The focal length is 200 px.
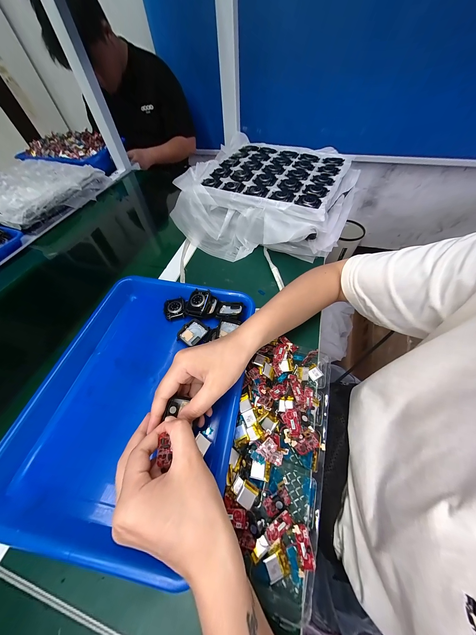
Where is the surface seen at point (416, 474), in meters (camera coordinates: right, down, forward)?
(0.181, 0.158, 0.203)

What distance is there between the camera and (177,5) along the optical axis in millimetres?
649

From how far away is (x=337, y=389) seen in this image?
1.271 feet

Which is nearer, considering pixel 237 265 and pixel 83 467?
pixel 83 467

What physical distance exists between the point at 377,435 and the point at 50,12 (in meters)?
1.129

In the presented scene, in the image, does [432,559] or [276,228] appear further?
[276,228]

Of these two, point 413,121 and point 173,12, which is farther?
point 173,12

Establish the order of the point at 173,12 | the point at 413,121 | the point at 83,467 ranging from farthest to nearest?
1. the point at 173,12
2. the point at 413,121
3. the point at 83,467

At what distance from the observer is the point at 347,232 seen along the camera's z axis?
1035 mm

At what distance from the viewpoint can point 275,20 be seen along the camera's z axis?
42.9cm

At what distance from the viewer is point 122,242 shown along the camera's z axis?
1.591m

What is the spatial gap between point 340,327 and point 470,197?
0.908 m

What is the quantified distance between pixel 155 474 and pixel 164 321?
20.6 centimetres

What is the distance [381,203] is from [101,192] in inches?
47.78

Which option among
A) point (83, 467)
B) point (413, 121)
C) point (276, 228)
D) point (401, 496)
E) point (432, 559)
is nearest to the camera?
point (432, 559)

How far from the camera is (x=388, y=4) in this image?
11.80 inches

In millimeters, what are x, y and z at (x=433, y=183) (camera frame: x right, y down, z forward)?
(881, -602, 903)

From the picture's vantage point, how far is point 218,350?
22.4 centimetres

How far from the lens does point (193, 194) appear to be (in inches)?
17.02

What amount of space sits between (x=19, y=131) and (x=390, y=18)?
1722 millimetres

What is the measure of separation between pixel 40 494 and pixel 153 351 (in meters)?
0.181

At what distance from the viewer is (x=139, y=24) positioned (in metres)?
0.947

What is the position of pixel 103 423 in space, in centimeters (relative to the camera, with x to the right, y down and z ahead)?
(-17.5, 13.7, 26.0)
